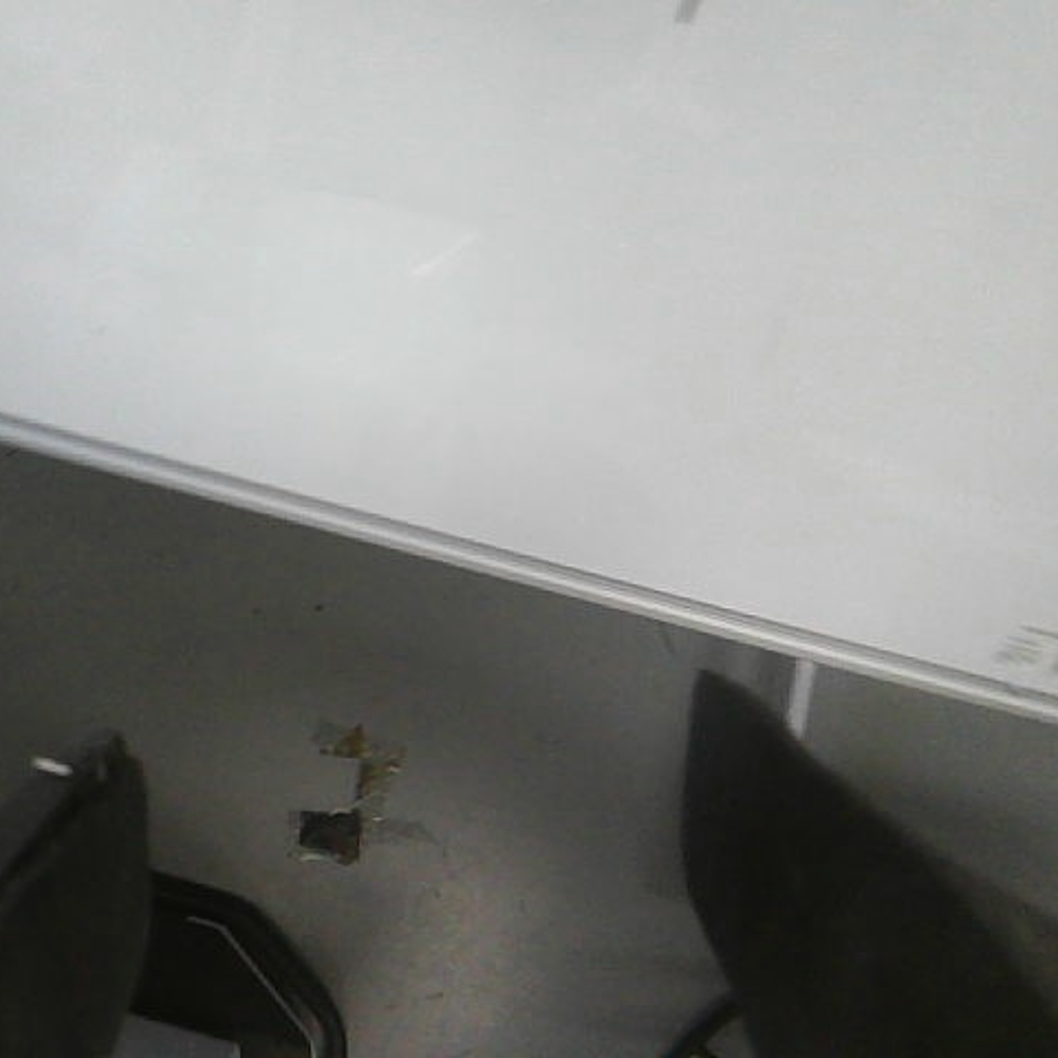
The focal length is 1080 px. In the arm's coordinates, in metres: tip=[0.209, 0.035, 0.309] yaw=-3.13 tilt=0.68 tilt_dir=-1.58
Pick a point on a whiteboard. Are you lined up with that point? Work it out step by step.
Whiteboard: at (695, 314)
Going straight down, the gripper lands at: (404, 858)
Offset right in the image ≈ 0.107 m
Offset up in the image ≈ 0.183 m
Image right, in the arm's axes = (cos(yaw), sin(yaw)) = (cos(-3.13), sin(-3.13)) = (-1.000, -0.012)
Image up, in the arm's axes = (-sin(yaw), cos(yaw)) = (0.012, -1.000)
Move = offset right × image right + offset up × image up = 0.107 × (-1.000, -0.012) + 0.183 × (0.012, -1.000) = (-0.105, -0.184) m
Target = tip + move = (0.209, 0.035) + (-0.105, -0.184) = (0.104, -0.149) m
Distance to move = √((-0.105)² + (-0.184)²) = 0.212 m
Lined up (within 0.02 m)? 0.212 ≥ 0.02, so no
